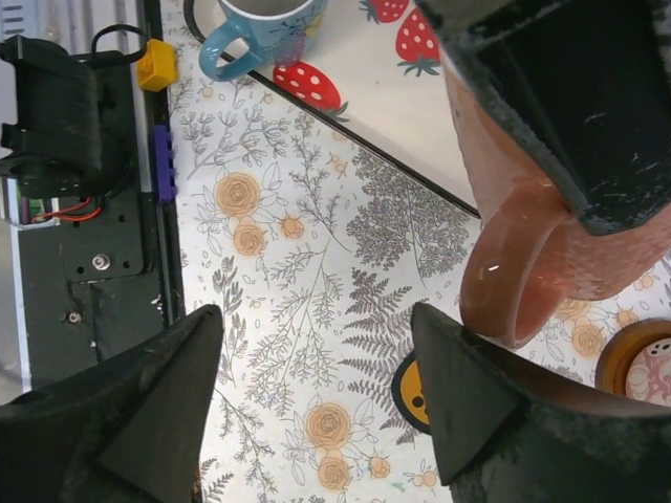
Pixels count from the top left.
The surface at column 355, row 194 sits 401 millimetres from the camera.
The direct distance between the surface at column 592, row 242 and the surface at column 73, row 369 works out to 404 millimetres.
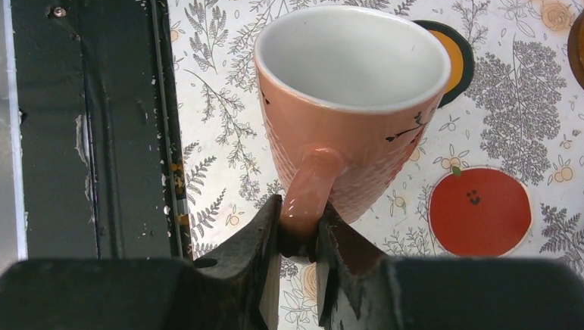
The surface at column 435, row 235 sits 270 millimetres from the camera.
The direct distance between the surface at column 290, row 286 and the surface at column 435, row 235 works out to 128 millimetres.
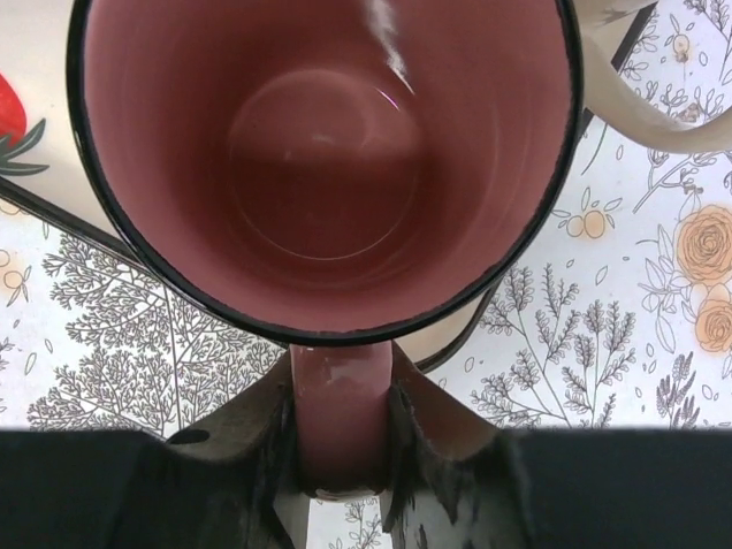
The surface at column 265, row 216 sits 141 millimetres from the camera.
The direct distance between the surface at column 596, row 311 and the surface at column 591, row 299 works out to 7 millimetres.
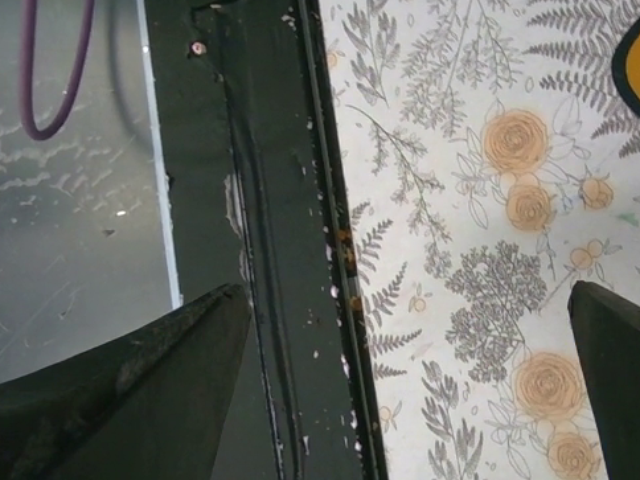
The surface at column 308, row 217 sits 392 millimetres from the camera.
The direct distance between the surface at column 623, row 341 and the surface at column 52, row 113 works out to 488 millimetres.
